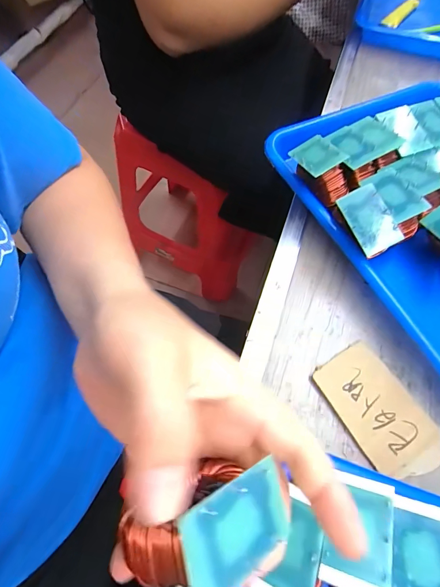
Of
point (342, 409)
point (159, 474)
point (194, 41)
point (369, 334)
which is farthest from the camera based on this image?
point (194, 41)

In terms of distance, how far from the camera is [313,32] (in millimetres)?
1049

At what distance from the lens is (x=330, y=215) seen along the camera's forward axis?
28.6cm

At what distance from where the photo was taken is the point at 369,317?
0.276 m

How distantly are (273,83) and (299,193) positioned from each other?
1.504 feet

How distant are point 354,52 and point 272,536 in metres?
0.531

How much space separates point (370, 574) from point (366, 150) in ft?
0.914

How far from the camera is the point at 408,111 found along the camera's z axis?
0.306m

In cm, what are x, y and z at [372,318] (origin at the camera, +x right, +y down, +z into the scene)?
(12.4, 2.0, 27.4)

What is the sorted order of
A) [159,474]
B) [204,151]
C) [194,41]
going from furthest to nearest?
[204,151], [194,41], [159,474]

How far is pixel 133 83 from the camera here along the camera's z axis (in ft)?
2.181

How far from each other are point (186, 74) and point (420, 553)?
690 mm

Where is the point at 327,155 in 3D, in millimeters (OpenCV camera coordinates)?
(87, -112, 275)

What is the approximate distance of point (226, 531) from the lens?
113 millimetres

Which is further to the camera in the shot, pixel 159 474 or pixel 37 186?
pixel 37 186

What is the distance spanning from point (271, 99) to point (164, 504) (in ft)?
2.409

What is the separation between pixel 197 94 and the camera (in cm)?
63.6

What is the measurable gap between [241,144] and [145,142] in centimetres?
19.7

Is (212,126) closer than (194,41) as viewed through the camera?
No

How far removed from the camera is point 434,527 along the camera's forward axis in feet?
0.552

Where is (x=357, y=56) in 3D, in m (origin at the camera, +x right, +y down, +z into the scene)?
(0.181, -0.313, 0.447)

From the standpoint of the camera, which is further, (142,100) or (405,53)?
(142,100)

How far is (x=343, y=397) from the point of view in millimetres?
244
